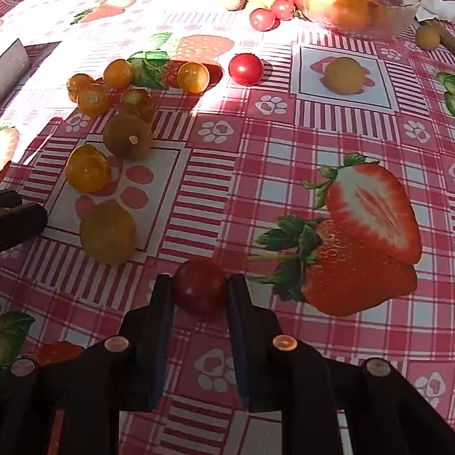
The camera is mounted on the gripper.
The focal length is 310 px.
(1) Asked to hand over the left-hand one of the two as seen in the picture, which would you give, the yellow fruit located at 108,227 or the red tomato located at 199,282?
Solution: the yellow fruit
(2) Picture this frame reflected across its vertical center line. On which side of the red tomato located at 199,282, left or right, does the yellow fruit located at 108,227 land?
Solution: right
